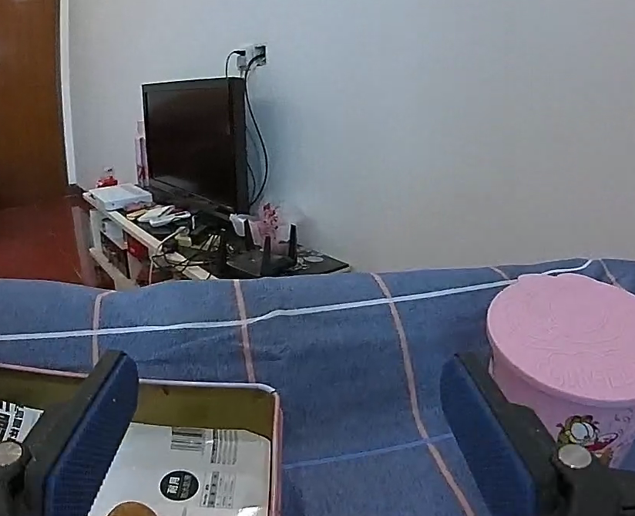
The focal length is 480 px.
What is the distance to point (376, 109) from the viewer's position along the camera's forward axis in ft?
3.972

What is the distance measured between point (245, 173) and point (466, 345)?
4.332ft

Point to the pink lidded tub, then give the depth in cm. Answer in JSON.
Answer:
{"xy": [582, 347], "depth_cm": 18.5}

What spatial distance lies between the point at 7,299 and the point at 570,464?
31.7cm

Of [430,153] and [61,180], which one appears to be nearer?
[430,153]

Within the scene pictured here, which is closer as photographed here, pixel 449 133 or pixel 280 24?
pixel 449 133

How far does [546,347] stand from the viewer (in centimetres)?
18.9

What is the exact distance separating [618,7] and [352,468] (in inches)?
35.70

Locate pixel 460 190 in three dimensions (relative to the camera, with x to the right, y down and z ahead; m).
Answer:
(0.338, -0.156, 1.074)

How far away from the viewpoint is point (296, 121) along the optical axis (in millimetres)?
1458

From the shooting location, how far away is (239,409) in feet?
0.752

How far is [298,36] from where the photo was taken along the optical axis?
1.371 m

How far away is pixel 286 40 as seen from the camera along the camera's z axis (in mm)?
1414

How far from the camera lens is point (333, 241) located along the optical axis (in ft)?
4.745

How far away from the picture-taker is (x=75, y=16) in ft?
10.834

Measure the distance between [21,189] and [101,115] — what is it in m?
1.370

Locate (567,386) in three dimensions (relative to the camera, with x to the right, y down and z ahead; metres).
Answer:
(0.099, 0.052, 0.165)

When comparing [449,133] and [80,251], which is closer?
[449,133]
